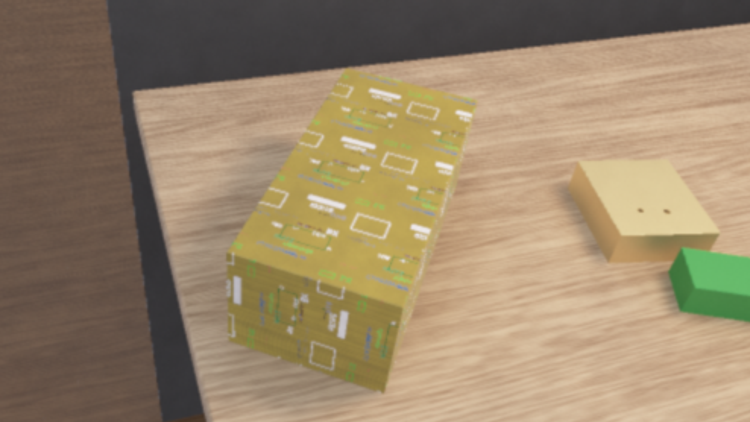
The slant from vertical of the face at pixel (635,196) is 90°.
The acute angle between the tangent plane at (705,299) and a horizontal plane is 90°.
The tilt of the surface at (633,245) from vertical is 0°.
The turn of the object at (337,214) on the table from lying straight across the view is 74°.
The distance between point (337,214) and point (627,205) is 28.4 centimetres.
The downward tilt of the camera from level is 42°.
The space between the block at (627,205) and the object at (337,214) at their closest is 10.7 centimetres.
